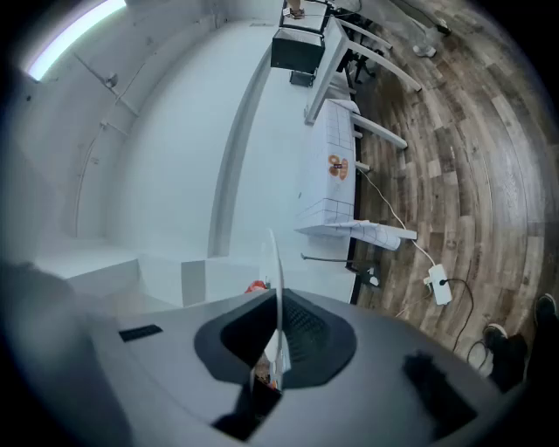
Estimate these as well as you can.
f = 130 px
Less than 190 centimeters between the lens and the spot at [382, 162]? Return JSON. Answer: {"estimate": true}
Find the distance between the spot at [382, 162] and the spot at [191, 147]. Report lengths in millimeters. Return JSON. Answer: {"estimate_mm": 1828}
